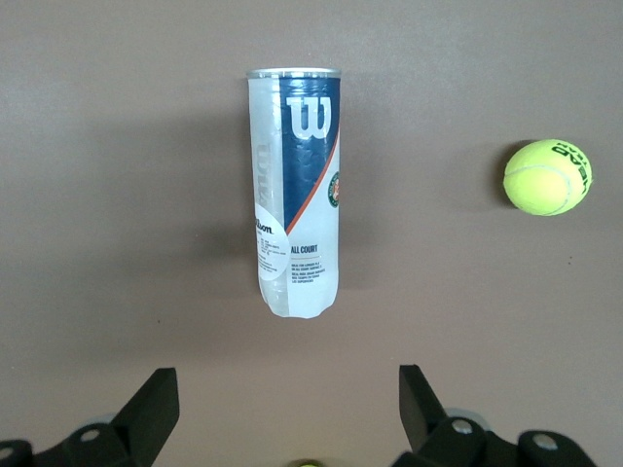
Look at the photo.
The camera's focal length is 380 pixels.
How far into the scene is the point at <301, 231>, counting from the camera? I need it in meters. 0.31 meters
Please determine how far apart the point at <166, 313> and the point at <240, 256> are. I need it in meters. 0.11 meters
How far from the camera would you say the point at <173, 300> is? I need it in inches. 16 inches
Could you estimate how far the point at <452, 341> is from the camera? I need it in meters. 0.43 meters
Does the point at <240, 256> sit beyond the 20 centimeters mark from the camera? yes
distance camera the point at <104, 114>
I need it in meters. 0.34 meters
